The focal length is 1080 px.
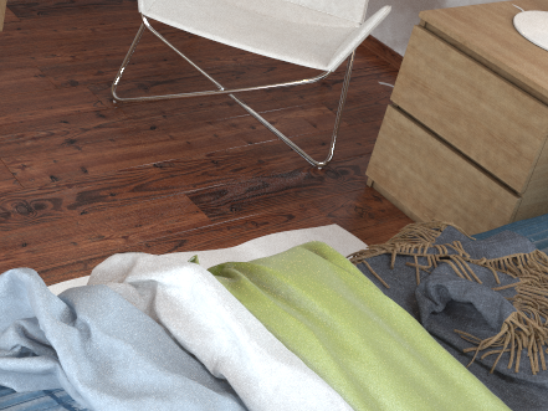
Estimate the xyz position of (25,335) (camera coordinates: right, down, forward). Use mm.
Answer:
(-378, 198, 1670)

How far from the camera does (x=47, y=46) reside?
10.3 ft

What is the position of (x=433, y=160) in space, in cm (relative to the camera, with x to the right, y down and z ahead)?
(39, -11, 273)

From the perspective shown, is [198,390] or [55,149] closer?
[198,390]

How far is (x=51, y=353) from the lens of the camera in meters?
1.65

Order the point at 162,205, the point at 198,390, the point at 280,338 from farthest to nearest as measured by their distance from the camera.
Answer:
the point at 162,205
the point at 280,338
the point at 198,390

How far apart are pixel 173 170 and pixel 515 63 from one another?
868mm

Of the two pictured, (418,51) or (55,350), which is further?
(418,51)

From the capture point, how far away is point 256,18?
3.01m

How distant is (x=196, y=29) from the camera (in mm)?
2734

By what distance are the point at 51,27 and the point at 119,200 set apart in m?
0.90

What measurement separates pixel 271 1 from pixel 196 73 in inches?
12.6

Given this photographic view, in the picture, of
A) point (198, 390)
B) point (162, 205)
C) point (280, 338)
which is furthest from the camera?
point (162, 205)

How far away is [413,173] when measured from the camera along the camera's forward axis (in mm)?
2794

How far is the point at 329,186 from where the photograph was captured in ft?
9.49

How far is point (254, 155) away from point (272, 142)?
11cm

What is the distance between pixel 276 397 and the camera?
5.34 feet

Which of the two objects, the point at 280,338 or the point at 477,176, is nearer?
the point at 280,338

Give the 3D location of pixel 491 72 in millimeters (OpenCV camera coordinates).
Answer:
(497, -309, 2551)

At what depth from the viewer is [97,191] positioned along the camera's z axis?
2.60 m

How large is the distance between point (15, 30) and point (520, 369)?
193cm

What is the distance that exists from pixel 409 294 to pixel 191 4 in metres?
1.20

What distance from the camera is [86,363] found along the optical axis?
1.58 metres
